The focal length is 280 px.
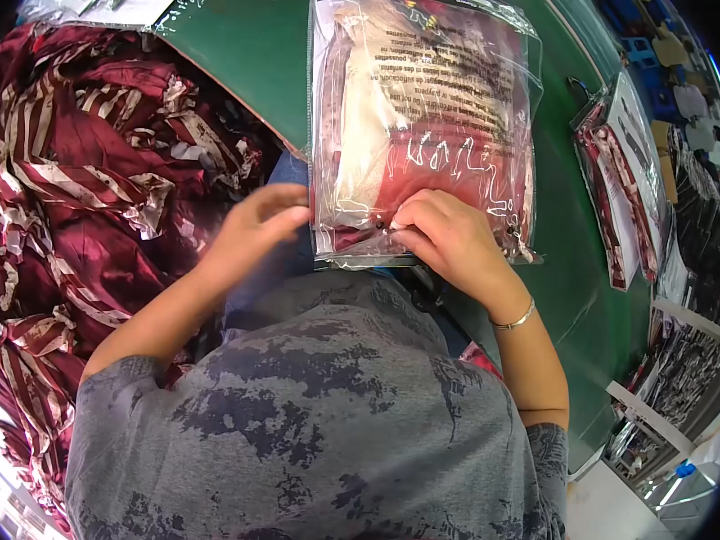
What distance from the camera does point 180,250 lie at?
0.448 meters

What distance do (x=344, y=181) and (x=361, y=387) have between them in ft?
0.637

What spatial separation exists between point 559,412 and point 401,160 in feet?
1.183

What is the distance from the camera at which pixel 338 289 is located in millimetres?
354

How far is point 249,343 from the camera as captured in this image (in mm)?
171

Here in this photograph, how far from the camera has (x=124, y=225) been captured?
0.323 metres

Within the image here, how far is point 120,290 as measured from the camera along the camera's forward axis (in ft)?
1.142

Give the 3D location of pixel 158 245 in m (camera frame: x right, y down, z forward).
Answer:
(-0.359, -0.046, 0.401)

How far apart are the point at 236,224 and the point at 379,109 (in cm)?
18.2

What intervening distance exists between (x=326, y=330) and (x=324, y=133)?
0.669ft

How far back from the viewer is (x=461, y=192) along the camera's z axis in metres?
0.280

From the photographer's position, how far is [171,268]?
0.446 metres

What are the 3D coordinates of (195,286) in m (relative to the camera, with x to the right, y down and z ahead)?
(-0.164, 0.016, 0.241)

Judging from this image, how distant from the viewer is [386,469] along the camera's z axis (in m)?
0.130

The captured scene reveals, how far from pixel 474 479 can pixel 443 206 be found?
235 millimetres

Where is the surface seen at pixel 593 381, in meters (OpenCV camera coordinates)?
(0.819, 0.373, 0.642)

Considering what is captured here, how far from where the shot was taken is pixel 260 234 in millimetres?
248

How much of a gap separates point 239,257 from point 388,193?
6.40 inches
